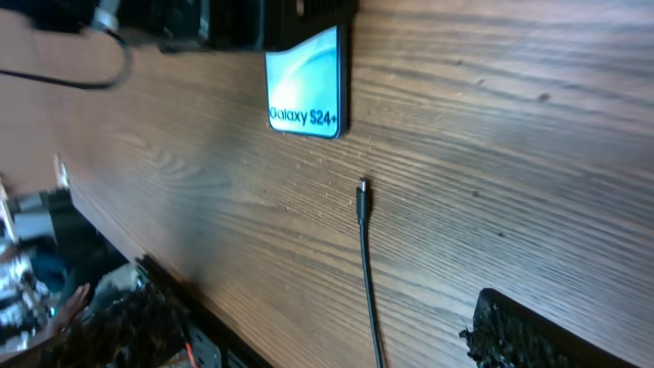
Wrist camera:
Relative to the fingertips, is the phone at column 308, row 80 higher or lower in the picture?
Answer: Higher.
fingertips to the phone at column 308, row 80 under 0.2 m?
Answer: Yes.
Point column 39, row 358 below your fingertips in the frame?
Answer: Yes.
